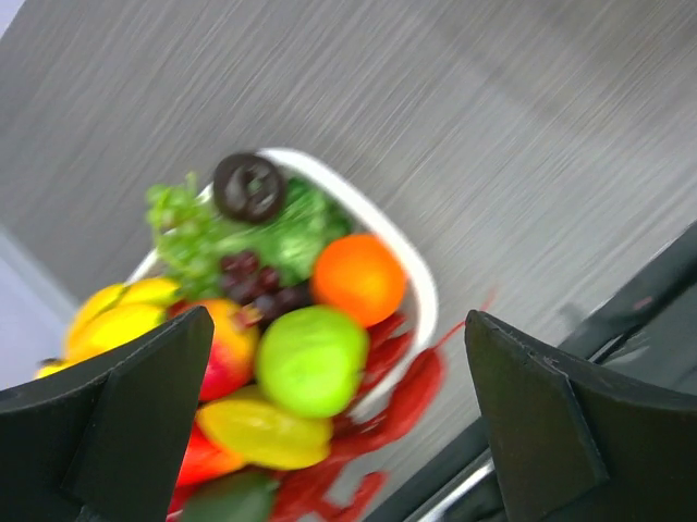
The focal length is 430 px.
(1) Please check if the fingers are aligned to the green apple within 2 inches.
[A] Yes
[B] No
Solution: B
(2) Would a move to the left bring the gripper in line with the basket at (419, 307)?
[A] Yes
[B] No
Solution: B
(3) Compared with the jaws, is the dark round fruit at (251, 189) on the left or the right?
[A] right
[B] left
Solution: B
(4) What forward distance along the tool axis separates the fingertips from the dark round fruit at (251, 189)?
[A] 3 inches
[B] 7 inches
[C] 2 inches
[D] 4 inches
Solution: B
